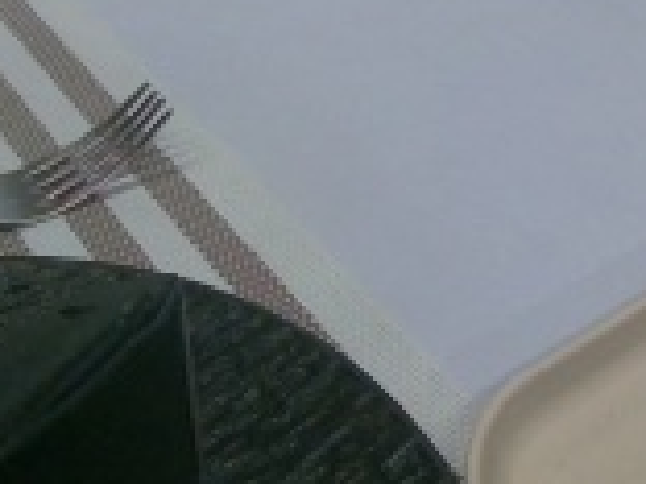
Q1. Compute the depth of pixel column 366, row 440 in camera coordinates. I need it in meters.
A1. Approx. 0.174 meters.

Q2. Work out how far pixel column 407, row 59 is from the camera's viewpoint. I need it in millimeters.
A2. Approx. 323 millimeters.

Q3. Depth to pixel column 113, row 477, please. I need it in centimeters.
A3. Approx. 7.8 centimeters.

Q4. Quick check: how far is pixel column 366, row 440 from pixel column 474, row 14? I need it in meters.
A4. Approx. 0.221 meters.

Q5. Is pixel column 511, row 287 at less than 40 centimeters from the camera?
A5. Yes.

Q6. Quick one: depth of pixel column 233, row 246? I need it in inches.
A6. Approx. 9.9 inches.

